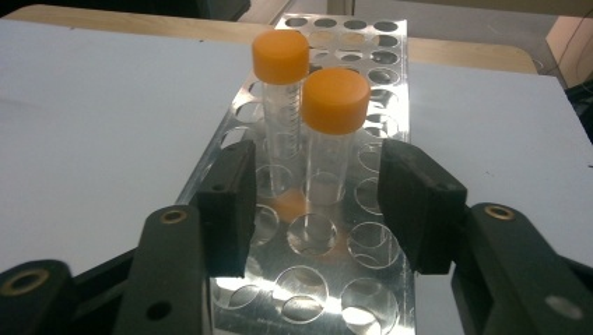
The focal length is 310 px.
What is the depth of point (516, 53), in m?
0.381
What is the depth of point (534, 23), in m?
1.827
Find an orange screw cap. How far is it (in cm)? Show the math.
Location: (280, 45)
Edge pixels: (253, 57), (308, 57)
Span in pixels = 308 − 253 = 55 px
True span ≈ 1.9 cm
Depth = focal length × true span ÷ span in pixels = 310 × 1.9 ÷ 55 = 10.7 cm
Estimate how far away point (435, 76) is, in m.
0.320
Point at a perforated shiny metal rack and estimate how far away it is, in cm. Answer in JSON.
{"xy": [326, 284], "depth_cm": 10.6}
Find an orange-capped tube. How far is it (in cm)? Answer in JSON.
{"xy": [336, 101], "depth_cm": 7.6}
